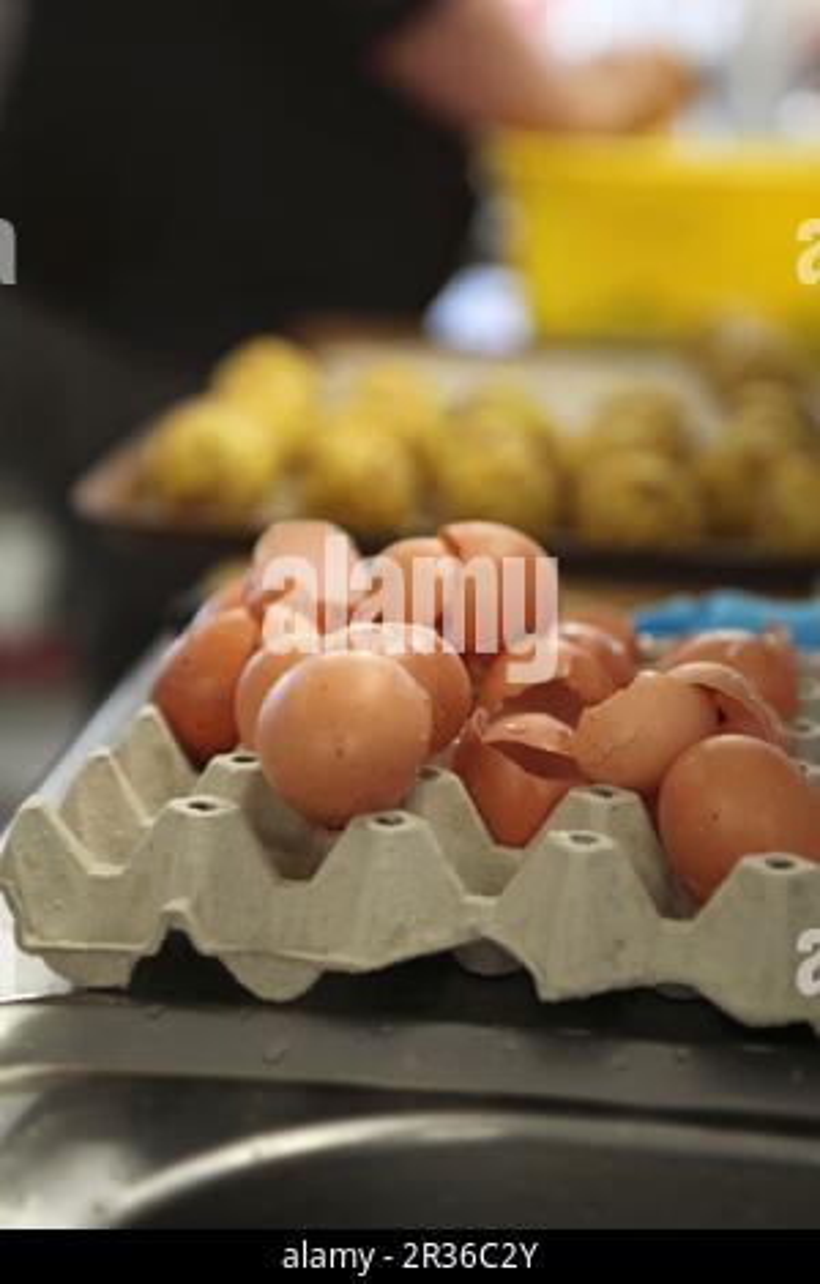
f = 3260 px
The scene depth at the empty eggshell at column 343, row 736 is 837 mm.
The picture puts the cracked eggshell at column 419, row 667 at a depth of 867 mm.
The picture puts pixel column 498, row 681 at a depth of 894 mm.
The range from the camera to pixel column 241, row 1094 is 799 mm.
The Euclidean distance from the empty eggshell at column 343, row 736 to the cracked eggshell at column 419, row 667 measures 40 mm.
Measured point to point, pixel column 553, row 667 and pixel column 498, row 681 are 16 mm apart.
